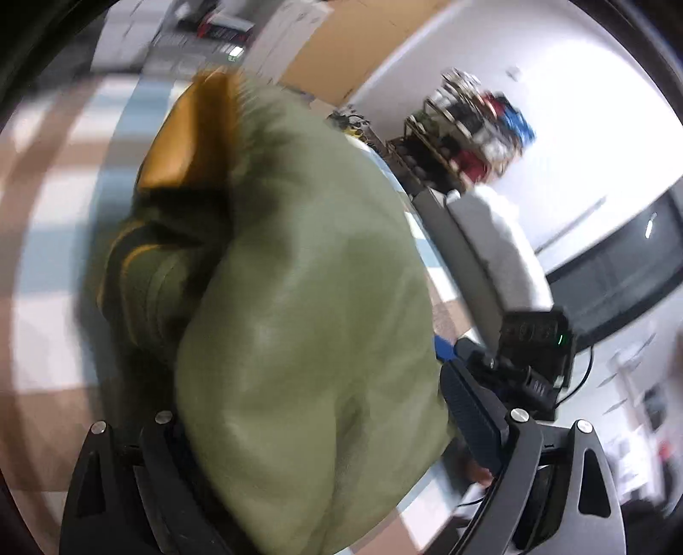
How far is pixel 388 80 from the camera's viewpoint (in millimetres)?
1670

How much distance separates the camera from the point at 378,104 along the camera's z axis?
1.782 meters

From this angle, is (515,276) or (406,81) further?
(406,81)

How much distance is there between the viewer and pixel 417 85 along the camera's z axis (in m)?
1.503

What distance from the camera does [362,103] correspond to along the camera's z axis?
6.207 feet

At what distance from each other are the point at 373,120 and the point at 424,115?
61.6 centimetres

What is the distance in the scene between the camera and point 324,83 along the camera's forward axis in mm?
1645

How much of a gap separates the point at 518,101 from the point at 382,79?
119.3cm

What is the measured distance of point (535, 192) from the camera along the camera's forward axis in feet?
3.554

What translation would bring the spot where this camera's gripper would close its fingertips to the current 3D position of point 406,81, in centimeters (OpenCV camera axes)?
(52.0, -169.3, 143.1)

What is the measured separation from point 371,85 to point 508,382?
8.080 ft

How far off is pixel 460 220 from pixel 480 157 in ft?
3.450

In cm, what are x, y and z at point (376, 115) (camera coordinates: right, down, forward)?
(28.9, -143.5, 181.1)

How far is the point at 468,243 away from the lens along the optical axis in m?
0.460

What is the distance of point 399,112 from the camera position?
165.8 centimetres

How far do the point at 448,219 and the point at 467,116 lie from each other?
47.58 inches

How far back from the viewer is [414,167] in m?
1.369

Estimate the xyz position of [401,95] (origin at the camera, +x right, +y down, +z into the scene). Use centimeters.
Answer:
(47.4, -153.6, 162.3)

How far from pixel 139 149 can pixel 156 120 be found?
0.052 m

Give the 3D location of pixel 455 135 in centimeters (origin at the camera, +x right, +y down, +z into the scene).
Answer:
(67.2, -90.1, 124.5)

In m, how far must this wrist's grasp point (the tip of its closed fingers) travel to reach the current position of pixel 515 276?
0.442
